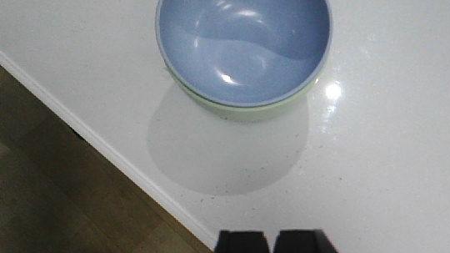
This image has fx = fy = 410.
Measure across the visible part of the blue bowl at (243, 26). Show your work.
Actual size ≈ 13.1 cm
Edges: (157, 33), (330, 33)
Size in pixels = 330 - 157 = 173 px
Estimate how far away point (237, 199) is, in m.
0.33
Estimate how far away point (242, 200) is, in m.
0.33
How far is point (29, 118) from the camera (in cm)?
123.7
